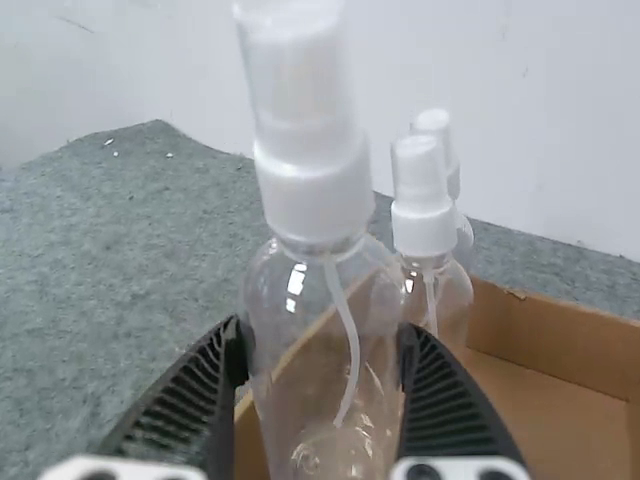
Find the depth of the point at [420, 103]. Roughly is fine. ~46 cm.
Work out how far the point at [72, 110] is from the point at [420, 103]. Roughly is fine. ~64 cm.
For the log: distance between the point at [348, 366] and the point at [204, 392]? Roughly is fine. ~4 cm.
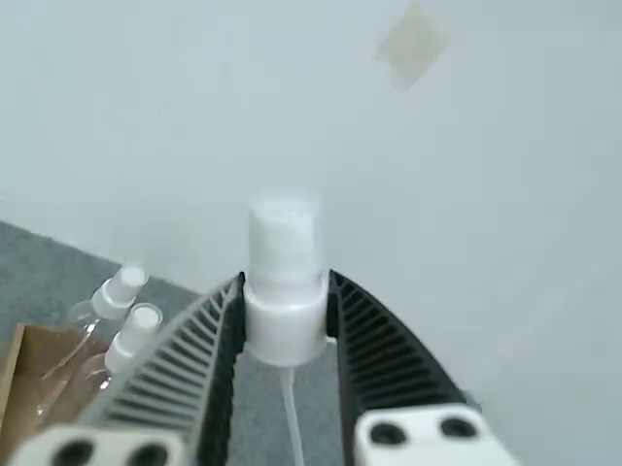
Find the depth of the point at [73, 66]. Roughly is fine. ~44 cm.
Work out how far the point at [73, 66] is from the point at [568, 418]. Roughly is fine. ~90 cm.
For the log: distance between the point at [597, 152] and the point at [100, 35]? Roughly is fine. ~62 cm.
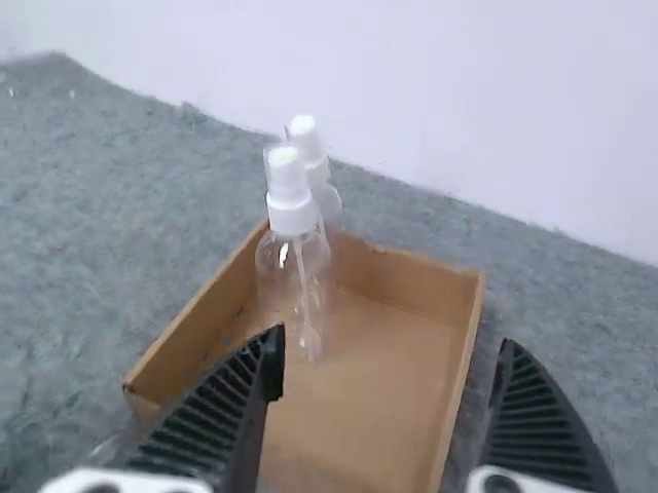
Find the depth of the point at [37, 282]. Roughly is fine. ~38 cm.
Work out how far the point at [156, 267] is from the point at [437, 127]. Roughly is fine. ~31 cm.
For the log: distance between the point at [39, 400] and the point at [222, 197]? Roughly is fine. ~25 cm.
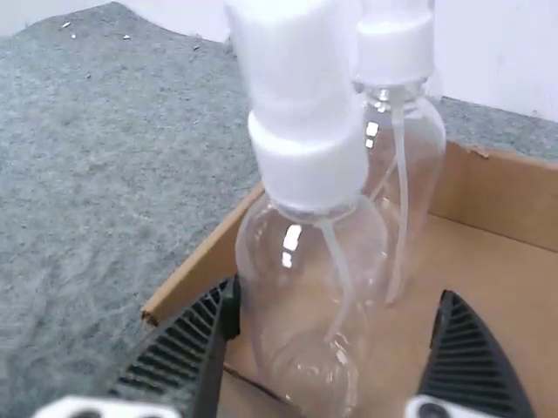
Find the depth of the point at [505, 256]. Roughly is fine. ~20 cm.
Work out how far the point at [74, 309] is from the point at [505, 256]. Roughly is fine. ~22 cm.
For the log: distance between the point at [154, 100] and the point at [83, 131]? Roughly is fine. ~7 cm.
